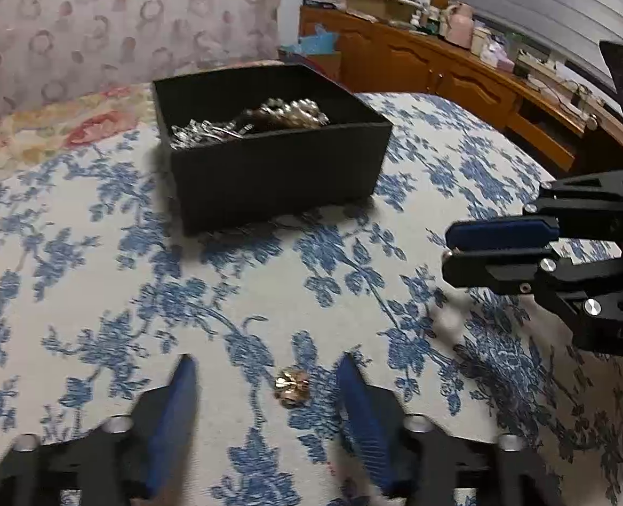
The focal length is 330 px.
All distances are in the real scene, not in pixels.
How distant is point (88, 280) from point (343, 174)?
158 millimetres

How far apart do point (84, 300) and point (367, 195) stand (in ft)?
0.605

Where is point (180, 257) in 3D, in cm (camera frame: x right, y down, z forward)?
(-7.0, 0.2, 16.6)

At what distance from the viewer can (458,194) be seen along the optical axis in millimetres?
246

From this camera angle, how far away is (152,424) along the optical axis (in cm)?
7.2

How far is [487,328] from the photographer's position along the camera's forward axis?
0.163m

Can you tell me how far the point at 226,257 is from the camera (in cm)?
17.0

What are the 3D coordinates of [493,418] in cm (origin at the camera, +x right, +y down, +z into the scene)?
(9.2, 7.7, 12.7)

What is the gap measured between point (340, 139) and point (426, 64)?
1.477 meters

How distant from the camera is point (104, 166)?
0.217 m

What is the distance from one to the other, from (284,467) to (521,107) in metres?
1.432

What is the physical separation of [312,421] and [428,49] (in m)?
1.604

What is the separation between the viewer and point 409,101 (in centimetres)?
38.3

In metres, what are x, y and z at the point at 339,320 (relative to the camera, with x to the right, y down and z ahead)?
(0.014, 0.032, 0.154)

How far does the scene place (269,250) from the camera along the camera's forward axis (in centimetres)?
17.7

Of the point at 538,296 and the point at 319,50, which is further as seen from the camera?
the point at 319,50

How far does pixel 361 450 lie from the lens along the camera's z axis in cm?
8.4

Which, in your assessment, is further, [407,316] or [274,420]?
[407,316]

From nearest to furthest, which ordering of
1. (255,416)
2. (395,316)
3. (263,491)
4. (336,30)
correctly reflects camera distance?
(263,491) < (255,416) < (395,316) < (336,30)

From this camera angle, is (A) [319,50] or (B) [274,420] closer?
(B) [274,420]

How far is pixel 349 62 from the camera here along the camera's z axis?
5.455ft

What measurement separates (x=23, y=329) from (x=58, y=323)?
0.078 ft

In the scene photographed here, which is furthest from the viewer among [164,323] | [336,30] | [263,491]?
[336,30]
